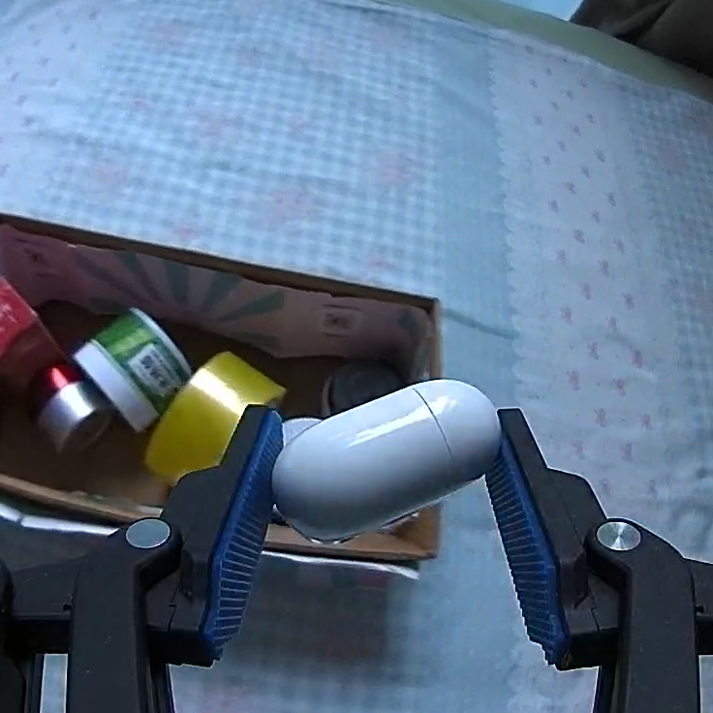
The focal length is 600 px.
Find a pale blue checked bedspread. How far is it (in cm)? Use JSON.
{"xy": [182, 92], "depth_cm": 54.4}
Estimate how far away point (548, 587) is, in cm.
6.8
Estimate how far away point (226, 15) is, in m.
0.610
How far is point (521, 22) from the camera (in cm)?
72.0
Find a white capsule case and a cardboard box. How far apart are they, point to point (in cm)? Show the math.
White capsule case: at (382, 459), depth ≈ 10.4 cm
Cardboard box: at (295, 328), depth ≈ 40.1 cm
Offset in the image plane ≈ 6.0 cm
Depth offset = 40.1 - 10.4 = 29.7 cm
Straight-line distance = √(offset in the image plane² + depth offset²) = √(6.0² + 29.7²) = 30.3 cm
